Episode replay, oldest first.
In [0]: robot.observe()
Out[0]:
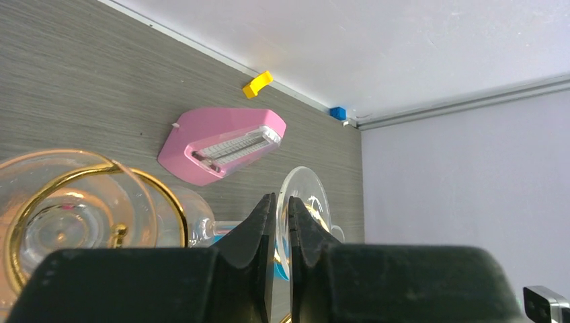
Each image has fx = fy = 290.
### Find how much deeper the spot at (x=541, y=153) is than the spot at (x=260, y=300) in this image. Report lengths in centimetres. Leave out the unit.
64.0

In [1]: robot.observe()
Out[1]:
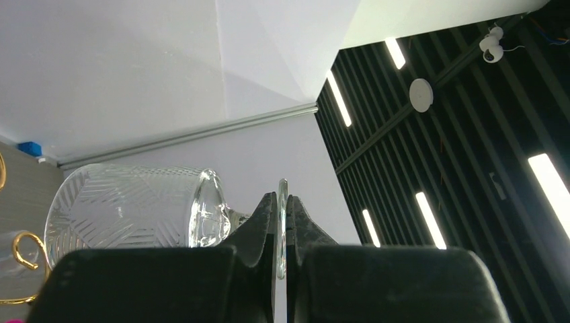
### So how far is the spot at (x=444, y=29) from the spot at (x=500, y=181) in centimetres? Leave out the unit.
98.4

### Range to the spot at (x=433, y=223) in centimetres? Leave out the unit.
230.1

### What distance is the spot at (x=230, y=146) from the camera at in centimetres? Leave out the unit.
109.7

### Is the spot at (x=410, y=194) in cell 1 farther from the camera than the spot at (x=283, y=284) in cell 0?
Yes

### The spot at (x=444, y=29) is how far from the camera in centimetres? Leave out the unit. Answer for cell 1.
179.6

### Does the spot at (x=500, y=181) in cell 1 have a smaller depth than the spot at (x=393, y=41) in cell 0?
No

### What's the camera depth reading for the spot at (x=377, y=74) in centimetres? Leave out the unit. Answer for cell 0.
68.2

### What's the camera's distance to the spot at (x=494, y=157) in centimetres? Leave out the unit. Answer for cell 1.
161.2

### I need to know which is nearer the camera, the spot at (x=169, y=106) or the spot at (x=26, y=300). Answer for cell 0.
spot at (x=26, y=300)

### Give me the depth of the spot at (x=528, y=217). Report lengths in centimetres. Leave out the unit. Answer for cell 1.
152.2

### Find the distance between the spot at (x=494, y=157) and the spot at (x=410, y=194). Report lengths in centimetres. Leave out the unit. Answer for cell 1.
97.1

